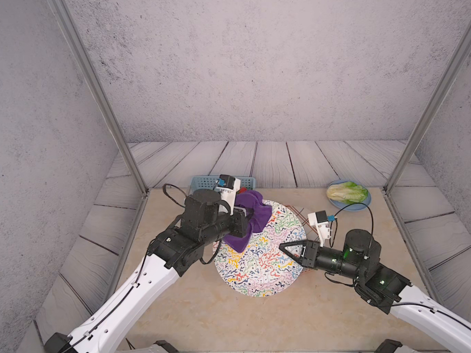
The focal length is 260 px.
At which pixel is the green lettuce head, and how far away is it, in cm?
(351, 192), 113.1 cm
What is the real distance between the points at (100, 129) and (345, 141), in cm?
95.5
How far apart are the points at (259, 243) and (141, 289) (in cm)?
32.6
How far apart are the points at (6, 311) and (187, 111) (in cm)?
77.9
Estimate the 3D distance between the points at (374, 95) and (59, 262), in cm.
114.9
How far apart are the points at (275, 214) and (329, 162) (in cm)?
59.7
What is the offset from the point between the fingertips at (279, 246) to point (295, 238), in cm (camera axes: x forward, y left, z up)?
0.0, -4.3, 2.2
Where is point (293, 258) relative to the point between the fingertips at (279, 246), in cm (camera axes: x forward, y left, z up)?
-3.5, -3.2, -2.4
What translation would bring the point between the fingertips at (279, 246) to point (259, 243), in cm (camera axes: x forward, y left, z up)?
1.9, 5.1, 0.5
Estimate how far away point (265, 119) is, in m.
1.01
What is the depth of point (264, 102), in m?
0.96
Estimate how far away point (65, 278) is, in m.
0.75
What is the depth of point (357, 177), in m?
1.24
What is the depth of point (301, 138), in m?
1.07
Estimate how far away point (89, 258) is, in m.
0.85
